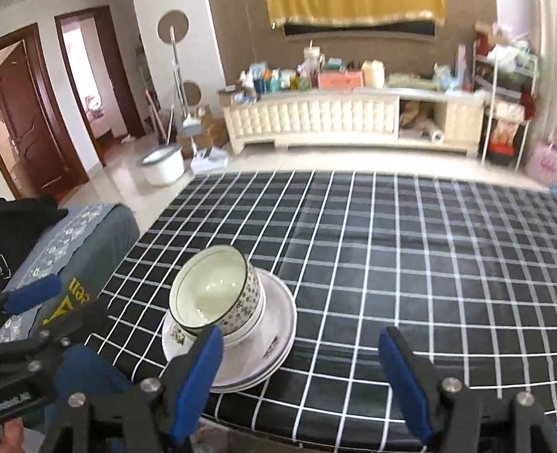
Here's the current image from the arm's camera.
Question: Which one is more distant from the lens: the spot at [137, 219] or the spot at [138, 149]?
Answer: the spot at [138, 149]

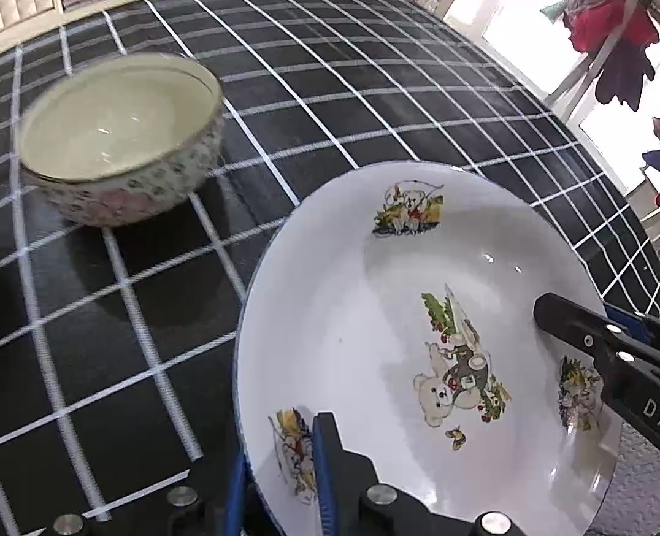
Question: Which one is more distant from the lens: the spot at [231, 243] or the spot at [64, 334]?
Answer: the spot at [231, 243]

